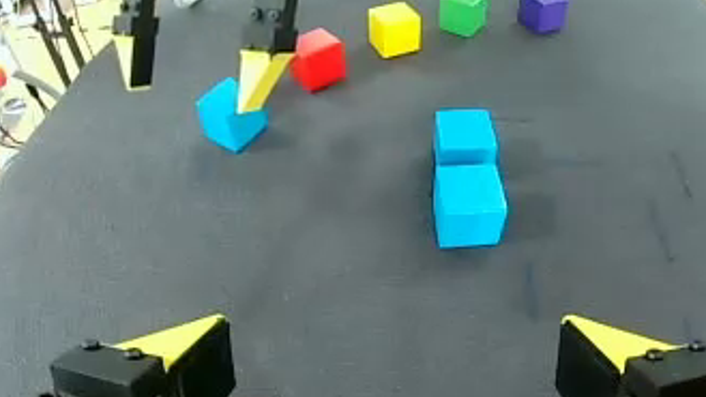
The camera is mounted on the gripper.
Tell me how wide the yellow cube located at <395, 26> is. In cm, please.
4 centimeters
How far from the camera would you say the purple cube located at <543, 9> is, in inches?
14 inches
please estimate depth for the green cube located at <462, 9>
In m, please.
0.35 meters
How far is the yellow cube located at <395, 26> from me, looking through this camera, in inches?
13 inches
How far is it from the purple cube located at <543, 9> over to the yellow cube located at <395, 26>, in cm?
13 centimeters
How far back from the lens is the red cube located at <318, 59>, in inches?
12 inches
